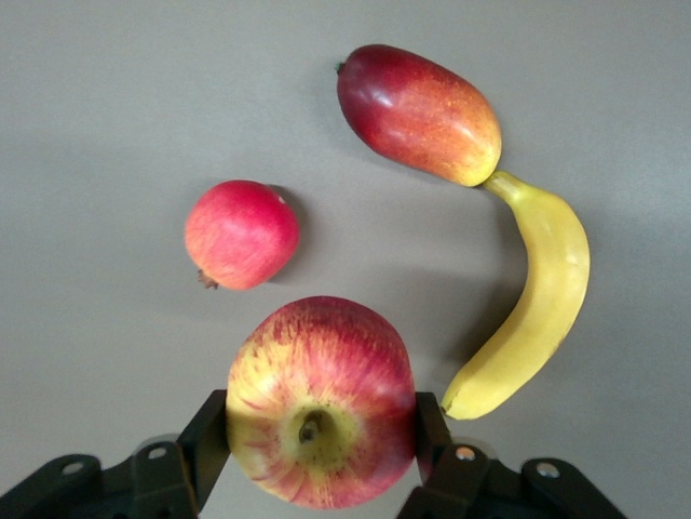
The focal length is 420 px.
Tell me if the apple seen at (x=321, y=402) is nearer to the camera than 7.6 cm.
No.

Is the spot at (x=463, y=263) less than 10 cm from the camera?
No.

depth of the spot at (x=418, y=295)
Reply in plain English.
The distance from the camera to the spot at (x=418, y=295) is 33.6 cm.

Is the spot at (x=170, y=95) more distant from the camera than 50 cm?
No.

